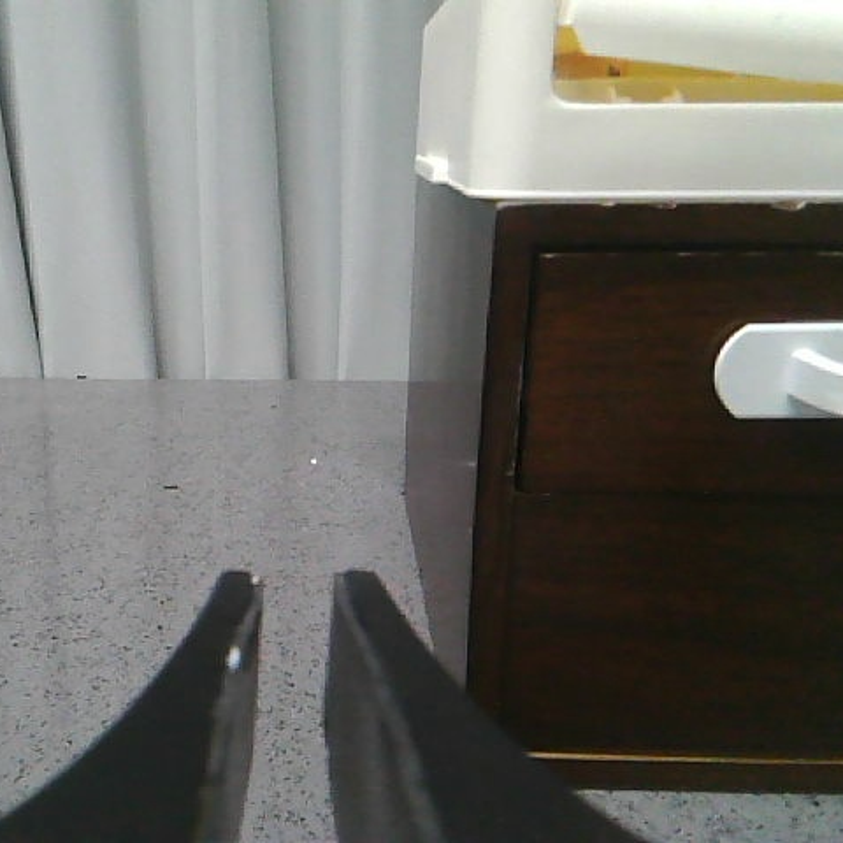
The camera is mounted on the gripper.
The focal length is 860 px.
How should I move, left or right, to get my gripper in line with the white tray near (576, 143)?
right

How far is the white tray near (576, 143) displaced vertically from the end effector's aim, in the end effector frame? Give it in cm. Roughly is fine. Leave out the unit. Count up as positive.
5

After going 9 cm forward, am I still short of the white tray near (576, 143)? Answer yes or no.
Yes.

